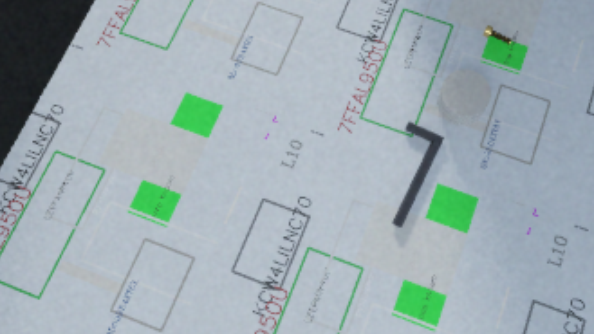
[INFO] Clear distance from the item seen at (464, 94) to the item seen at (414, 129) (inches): 0.5
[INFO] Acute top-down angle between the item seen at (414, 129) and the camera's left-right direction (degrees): 62
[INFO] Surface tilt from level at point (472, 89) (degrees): 0
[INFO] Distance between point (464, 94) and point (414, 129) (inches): 1.8
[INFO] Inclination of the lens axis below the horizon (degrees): 74
